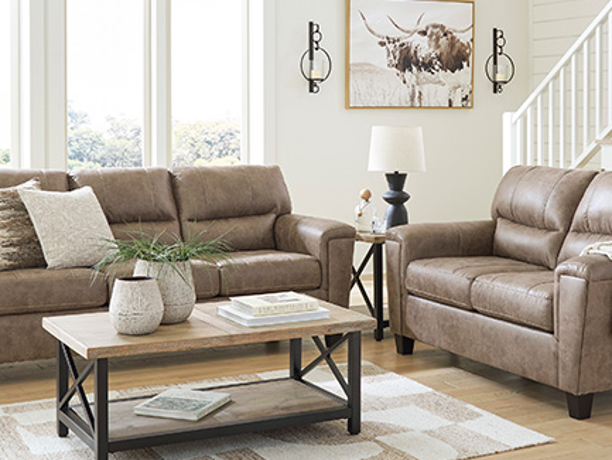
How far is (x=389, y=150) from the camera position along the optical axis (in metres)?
5.67

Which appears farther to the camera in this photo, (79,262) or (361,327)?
(79,262)

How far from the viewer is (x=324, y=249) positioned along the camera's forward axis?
5227mm

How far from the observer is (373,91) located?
7.78 meters

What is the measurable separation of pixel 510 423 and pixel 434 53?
4.63 metres

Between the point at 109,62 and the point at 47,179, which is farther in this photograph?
the point at 109,62

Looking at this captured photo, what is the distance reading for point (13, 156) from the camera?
682 centimetres

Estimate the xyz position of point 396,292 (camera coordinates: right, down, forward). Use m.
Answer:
(0.45, 0.31, 5.07)

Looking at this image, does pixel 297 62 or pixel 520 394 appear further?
pixel 297 62

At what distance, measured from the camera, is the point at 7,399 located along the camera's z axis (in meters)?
4.28

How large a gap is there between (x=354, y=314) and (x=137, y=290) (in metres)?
0.85

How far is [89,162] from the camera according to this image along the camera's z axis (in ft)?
23.3

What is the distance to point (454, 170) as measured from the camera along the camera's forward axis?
26.9 ft

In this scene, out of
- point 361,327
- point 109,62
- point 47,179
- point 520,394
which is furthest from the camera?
point 109,62

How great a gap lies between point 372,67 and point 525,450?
15.2ft

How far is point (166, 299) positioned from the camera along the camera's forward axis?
141 inches

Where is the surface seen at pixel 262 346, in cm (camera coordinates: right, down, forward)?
(-23, 61, 534)

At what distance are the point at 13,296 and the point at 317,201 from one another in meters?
3.53

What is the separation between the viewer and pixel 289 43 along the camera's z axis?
7455 mm

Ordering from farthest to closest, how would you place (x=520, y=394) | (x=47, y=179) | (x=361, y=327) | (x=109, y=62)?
(x=109, y=62), (x=47, y=179), (x=520, y=394), (x=361, y=327)

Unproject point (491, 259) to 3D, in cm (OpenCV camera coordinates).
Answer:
(93, 15, 506)

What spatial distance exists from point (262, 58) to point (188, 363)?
3068mm

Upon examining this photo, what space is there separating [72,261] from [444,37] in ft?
14.0
